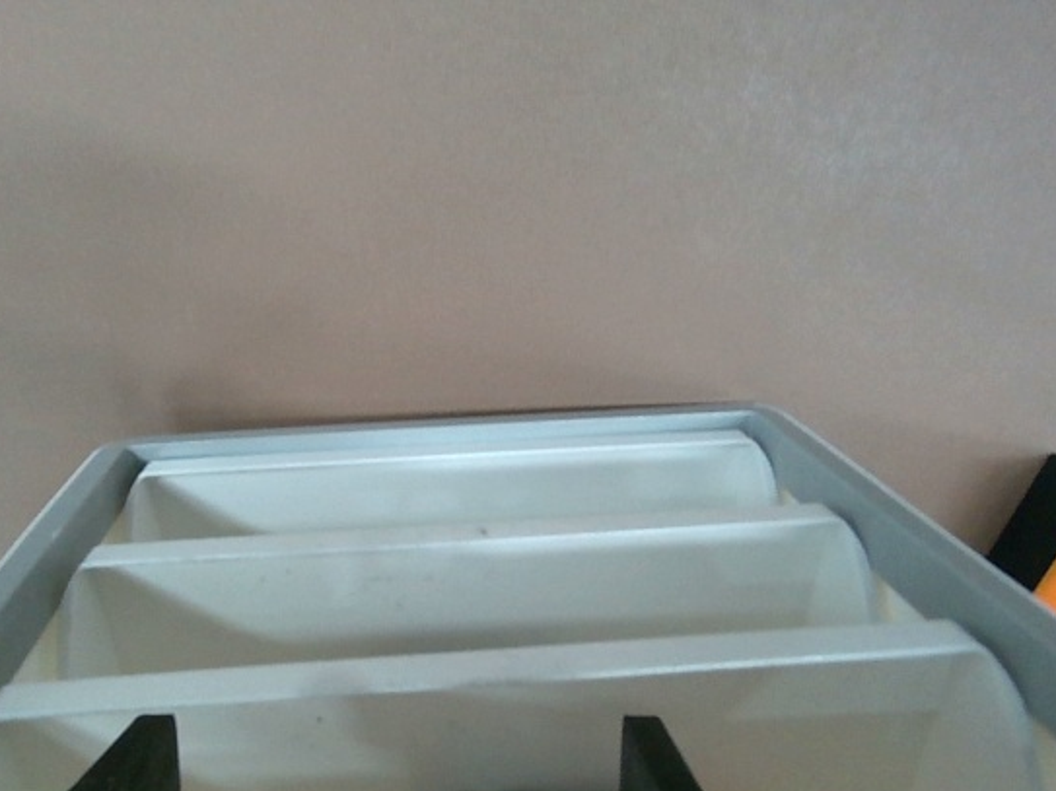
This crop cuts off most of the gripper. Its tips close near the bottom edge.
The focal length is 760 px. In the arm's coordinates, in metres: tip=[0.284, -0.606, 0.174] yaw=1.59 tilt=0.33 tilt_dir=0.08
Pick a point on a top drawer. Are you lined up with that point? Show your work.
Top drawer: pixel (384, 749)
Spot straight below the gripper: (403, 690)
Gap right in the image: about -0.005 m
Gap up in the image: about -0.021 m
Image right, in the arm's axes = (cos(yaw), sin(yaw)) = (cos(1.59), sin(1.59)) = (-0.019, 1.000)
Image up, in the arm's axes = (-sin(yaw), cos(yaw)) = (-1.000, -0.019)
Move = gap right * image right + gap up * image up = -0.005 * (-0.019, 1.000) + (-0.021) * (-1.000, -0.019) = (0.021, -0.005) m
Target = tip + move = (0.284, -0.606) + (0.021, -0.005) = (0.305, -0.611) m
Distance to move = sqrt(0.021^2 + (-0.005)^2) = 0.022 m
Lined up (within 0.02 m)? 0.022 >= 0.02, so no
